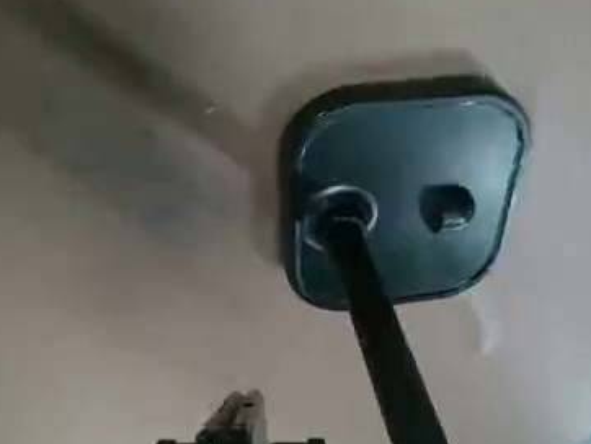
(1) Check which of the spot at pixel (590, 226) and the spot at pixel (368, 67) is farther from the camera.
Solution: spot at pixel (590, 226)
(2) How much distance separates the camera from the spot at pixel (28, 134)? (Unit: meters) Leave out the unit.
Solution: 0.270
(3) Would you say the spot at pixel (389, 232) sits under 0.2 m away from the camera? Yes or no?
Solution: no
